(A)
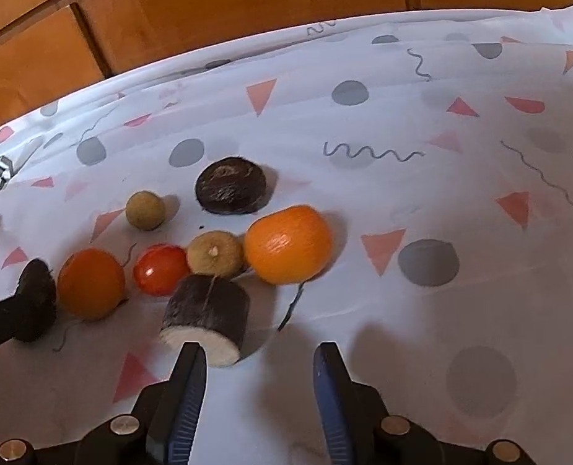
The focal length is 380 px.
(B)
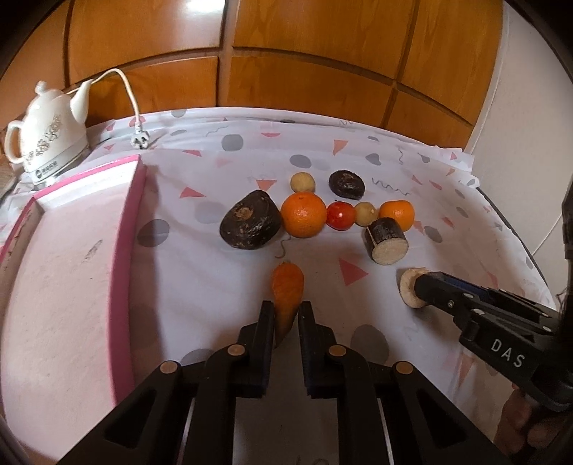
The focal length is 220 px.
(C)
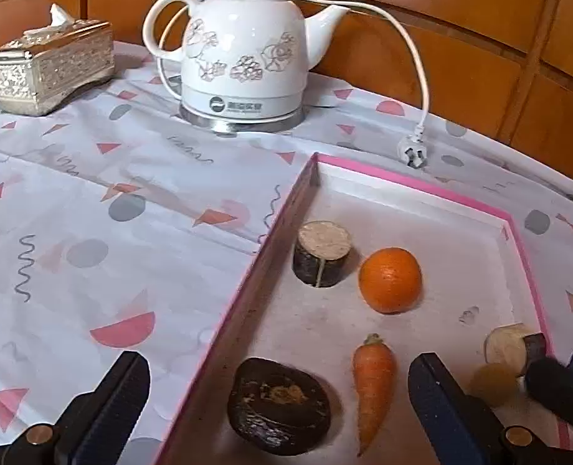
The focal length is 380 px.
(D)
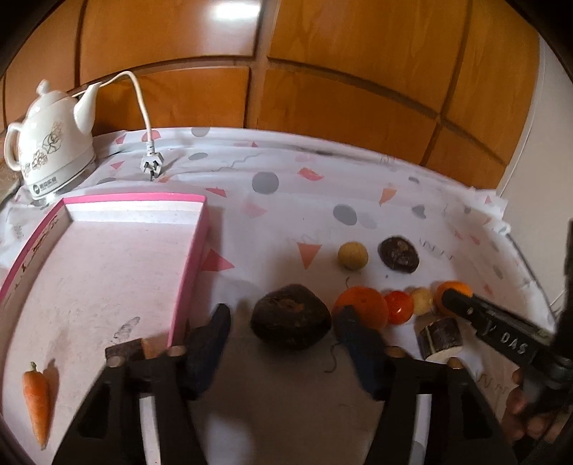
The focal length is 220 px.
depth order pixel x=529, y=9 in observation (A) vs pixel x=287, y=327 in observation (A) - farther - pixel x=529, y=9 in observation (A)
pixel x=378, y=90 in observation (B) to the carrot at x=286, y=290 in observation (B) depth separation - 244 millimetres
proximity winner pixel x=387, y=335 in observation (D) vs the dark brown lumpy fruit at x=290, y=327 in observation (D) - the dark brown lumpy fruit at x=290, y=327 in observation (D)
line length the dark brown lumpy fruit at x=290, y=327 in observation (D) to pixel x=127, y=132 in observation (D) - 404 millimetres
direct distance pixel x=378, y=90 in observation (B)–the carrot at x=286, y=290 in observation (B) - 503 millimetres
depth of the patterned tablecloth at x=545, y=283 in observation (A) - 151 millimetres
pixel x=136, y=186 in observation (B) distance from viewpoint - 165 millimetres
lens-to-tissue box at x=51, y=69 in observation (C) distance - 393 millimetres
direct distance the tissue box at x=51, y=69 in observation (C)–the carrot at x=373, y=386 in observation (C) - 500 millimetres
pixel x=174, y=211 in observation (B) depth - 179 millimetres
